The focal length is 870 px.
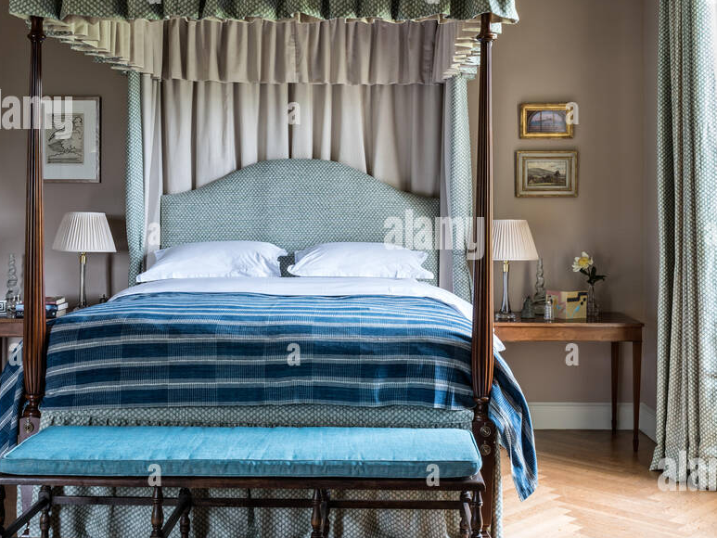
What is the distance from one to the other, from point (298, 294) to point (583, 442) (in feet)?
6.31

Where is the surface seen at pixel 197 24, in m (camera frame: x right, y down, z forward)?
(-0.89, -1.36, 4.94)

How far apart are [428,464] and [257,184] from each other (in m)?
2.80

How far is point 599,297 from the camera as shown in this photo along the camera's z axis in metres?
5.12

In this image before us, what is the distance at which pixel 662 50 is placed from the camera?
14.5ft

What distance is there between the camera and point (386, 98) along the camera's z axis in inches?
202

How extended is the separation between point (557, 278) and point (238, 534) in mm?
2690

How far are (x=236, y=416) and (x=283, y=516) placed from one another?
40 cm

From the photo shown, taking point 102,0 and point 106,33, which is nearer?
point 102,0

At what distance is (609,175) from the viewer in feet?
16.8

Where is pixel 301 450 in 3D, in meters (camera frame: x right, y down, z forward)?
(-0.18, 0.59, 2.84)

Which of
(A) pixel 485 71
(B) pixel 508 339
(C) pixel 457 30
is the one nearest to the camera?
(A) pixel 485 71

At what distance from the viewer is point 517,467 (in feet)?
10.4

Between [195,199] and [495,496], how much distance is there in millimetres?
2770

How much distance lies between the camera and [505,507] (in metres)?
3.77

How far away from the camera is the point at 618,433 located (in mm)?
5012

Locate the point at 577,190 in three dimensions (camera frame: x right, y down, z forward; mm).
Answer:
(1312, -470, 5121)

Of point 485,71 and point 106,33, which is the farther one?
point 106,33

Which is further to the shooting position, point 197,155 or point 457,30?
point 197,155

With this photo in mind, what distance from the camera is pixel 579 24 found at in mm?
5096

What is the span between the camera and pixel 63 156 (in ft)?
17.7

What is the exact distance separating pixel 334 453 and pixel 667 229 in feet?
7.95

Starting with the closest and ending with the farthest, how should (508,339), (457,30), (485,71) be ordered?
(485,71)
(457,30)
(508,339)
